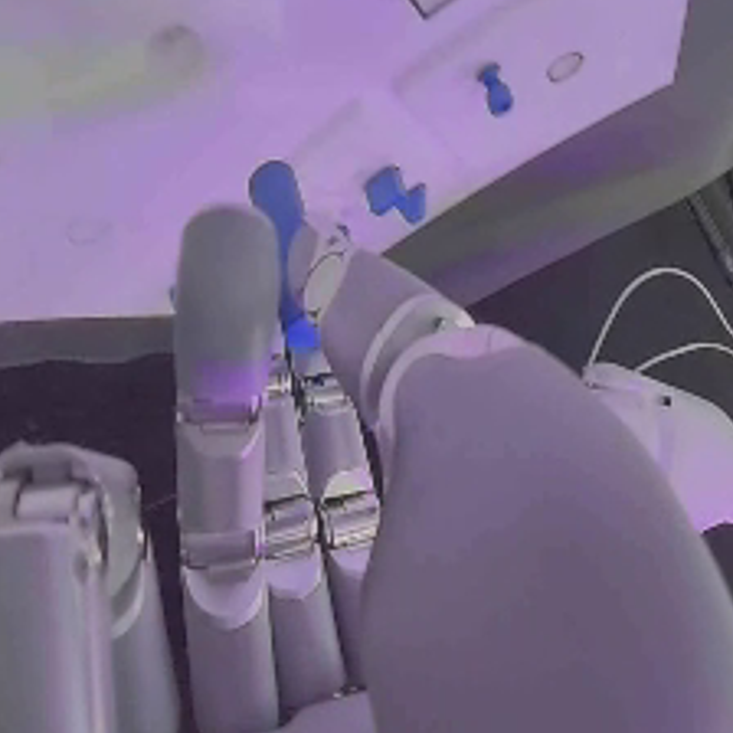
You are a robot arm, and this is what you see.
From the viewpoint of this photo, the point at (309,152) is 22 centimetres away.
Seen from the camera, the point at (67,224) lies at a depth of 19 centimetres.
Straight-line distance, the point at (430,11) to the point at (358,201): 15 centimetres.
Comparing how far the point at (607,292) and the point at (430,11) are from the camera, the nearer is the point at (430,11).
From the lens, the point at (358,201) is about 29 centimetres away.
The estimated depth of the point at (557,279) from the camera is 68 centimetres.
